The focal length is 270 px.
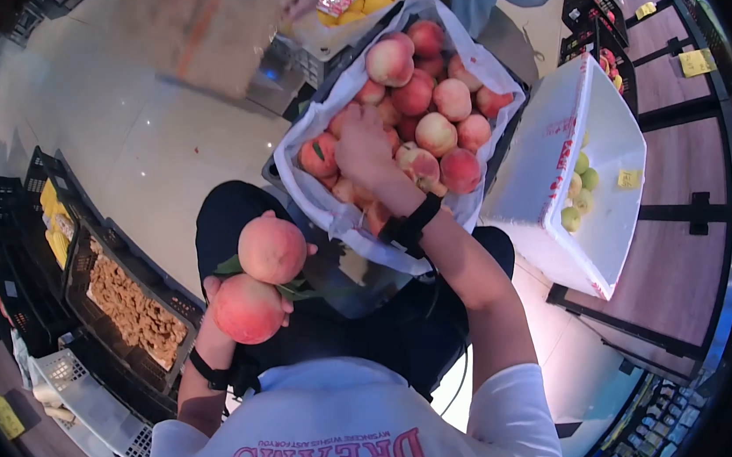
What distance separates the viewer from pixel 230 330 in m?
0.234

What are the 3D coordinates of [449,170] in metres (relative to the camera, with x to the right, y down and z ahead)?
(0.146, -0.098, 0.446)

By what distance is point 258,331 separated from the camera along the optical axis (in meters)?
0.245

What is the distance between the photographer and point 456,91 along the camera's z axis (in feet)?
1.388

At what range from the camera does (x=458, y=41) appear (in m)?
0.391

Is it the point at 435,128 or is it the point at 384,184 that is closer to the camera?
the point at 384,184

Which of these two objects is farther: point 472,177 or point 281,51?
point 281,51

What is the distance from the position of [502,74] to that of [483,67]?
5.7 centimetres

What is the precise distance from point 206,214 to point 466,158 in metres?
0.482

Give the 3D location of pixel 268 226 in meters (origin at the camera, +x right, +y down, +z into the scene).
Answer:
(-0.100, -0.001, 0.265)

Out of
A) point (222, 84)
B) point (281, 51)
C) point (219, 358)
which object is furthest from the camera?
point (281, 51)

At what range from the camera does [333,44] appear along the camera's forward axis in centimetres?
45.9

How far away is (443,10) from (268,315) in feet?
1.818

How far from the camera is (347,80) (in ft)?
1.243

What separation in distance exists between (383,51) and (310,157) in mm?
214

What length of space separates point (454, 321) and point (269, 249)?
0.360m

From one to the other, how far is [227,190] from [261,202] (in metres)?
0.072

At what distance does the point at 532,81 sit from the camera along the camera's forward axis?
2.501ft

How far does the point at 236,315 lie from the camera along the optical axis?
0.763 ft

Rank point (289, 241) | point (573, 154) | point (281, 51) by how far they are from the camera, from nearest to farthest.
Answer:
point (289, 241) → point (573, 154) → point (281, 51)

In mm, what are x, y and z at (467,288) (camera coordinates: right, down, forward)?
(124, 75, 309)

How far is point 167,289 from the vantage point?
598 mm
